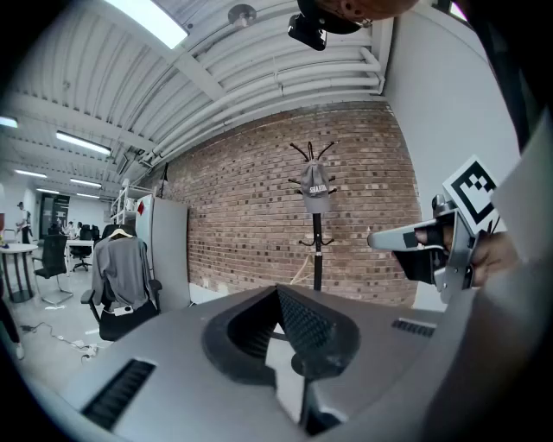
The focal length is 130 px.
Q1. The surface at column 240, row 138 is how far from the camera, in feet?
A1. Roughly 5.0 feet from the viewpoint.

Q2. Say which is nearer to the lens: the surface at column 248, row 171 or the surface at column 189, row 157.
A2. Closer: the surface at column 248, row 171

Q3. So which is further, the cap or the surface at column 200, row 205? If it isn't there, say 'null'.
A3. The surface at column 200, row 205, it's more distant.

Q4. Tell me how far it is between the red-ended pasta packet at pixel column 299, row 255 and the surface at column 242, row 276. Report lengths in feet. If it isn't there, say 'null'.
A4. null

